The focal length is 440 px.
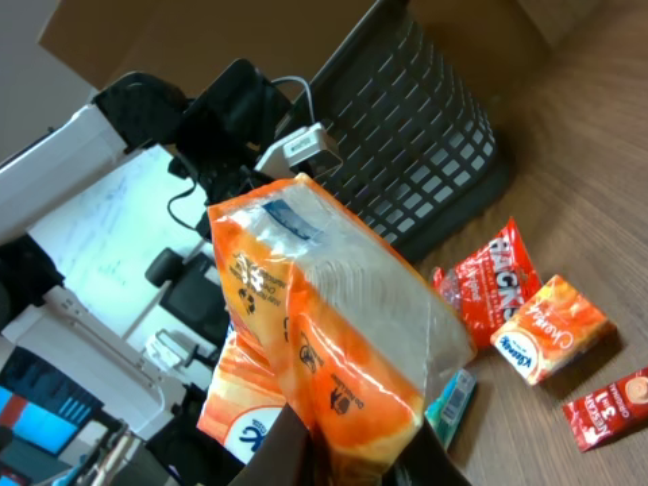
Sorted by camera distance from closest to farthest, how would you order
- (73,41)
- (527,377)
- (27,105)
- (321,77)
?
(527,377), (321,77), (73,41), (27,105)

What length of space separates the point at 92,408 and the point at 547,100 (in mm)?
1717

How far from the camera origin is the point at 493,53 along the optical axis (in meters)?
0.79

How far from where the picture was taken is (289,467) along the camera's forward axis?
6.1 centimetres

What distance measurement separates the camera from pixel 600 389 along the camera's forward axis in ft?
0.91

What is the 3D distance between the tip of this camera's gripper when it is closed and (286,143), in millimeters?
326

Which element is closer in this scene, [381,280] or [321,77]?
[381,280]

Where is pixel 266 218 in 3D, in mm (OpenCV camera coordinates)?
(-11, -5, 85)

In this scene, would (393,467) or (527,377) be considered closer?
(393,467)

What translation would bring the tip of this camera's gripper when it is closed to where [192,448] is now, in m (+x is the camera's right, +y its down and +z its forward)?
(-0.154, 0.198, 0.408)

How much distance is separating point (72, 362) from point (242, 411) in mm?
453

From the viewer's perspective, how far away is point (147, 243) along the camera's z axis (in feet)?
9.47

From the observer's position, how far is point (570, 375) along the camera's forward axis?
1.015ft

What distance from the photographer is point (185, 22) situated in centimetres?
84.4

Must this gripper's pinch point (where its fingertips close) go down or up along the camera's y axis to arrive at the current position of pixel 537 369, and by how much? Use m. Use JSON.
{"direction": "down", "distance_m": 0.057}

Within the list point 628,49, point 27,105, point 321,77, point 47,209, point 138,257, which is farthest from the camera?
point 138,257

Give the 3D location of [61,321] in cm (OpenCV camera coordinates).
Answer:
(-27.3, 8.3, 47.4)

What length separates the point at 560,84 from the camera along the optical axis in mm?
632

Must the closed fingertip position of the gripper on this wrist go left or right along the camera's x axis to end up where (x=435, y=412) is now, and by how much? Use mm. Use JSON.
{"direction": "right", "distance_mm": 88}

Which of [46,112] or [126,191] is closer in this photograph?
[46,112]

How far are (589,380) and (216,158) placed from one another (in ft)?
1.21

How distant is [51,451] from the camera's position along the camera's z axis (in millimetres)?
1716

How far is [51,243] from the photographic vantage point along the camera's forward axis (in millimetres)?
2927

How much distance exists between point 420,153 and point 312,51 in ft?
1.33

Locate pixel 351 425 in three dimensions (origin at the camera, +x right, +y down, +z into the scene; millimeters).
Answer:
(4, 28, 66)

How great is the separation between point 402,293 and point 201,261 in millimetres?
2829

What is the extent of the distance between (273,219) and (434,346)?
3.8 centimetres
